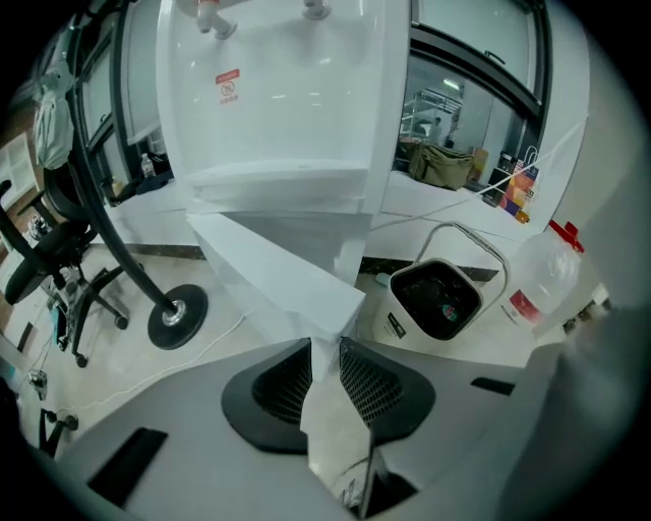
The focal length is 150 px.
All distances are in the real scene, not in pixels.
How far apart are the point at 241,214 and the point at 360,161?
0.595ft

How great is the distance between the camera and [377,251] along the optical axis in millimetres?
577

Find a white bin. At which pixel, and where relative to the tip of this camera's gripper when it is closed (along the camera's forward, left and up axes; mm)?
(436,300), offset (275, -319, -58)

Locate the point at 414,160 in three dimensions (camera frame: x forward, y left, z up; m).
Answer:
(0.482, -0.347, 0.400)

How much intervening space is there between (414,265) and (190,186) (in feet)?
1.642

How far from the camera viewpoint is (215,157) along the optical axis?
159 millimetres

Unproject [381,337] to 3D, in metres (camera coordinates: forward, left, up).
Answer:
(0.397, -0.161, -0.213)

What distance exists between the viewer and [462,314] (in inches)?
13.15

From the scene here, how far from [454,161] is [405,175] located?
0.205 metres

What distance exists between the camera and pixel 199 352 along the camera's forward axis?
1.209ft

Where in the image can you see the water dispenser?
[276, 93]

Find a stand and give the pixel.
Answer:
(175, 316)

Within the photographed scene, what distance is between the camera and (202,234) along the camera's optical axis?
156mm

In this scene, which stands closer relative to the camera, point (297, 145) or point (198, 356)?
point (297, 145)

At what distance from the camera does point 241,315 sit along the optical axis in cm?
48.0

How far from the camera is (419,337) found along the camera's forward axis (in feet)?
0.854

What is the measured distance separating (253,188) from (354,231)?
0.167 metres

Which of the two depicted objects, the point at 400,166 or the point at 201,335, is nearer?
the point at 201,335

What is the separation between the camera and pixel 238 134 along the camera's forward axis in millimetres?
144

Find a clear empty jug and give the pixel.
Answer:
(549, 276)

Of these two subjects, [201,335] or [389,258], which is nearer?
[201,335]
